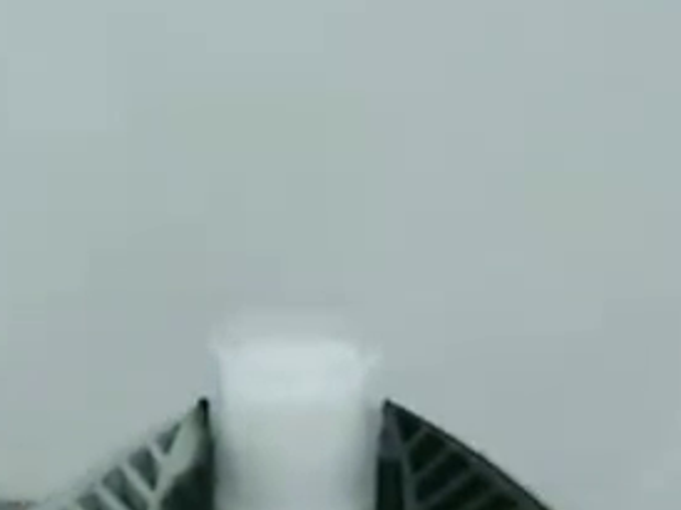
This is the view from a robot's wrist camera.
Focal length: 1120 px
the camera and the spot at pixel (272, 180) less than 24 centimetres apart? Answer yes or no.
no
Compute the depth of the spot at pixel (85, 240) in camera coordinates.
It's about 55.2 centimetres away.
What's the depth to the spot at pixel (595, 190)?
Depth: 69.1 centimetres.
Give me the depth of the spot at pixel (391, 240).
The depth is 63.9 centimetres.
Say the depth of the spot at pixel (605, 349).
About 77.2 centimetres.
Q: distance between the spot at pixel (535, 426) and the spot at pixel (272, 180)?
Around 30.5 centimetres, point to point.
